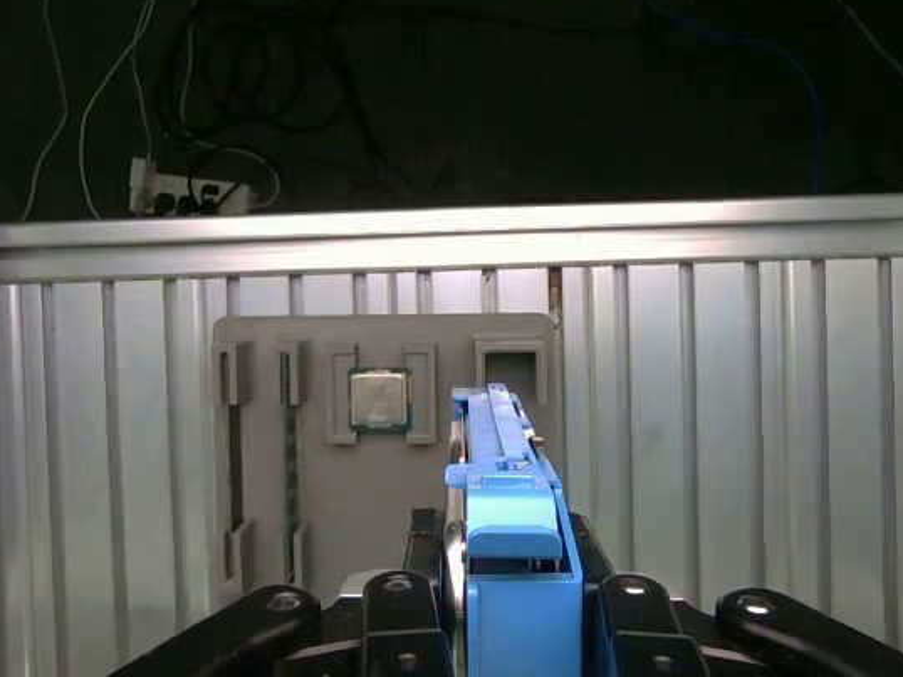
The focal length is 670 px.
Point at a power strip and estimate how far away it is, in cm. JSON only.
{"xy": [158, 194], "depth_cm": 122.0}
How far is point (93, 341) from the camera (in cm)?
41.2
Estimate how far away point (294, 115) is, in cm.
124.0
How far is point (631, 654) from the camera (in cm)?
9.2
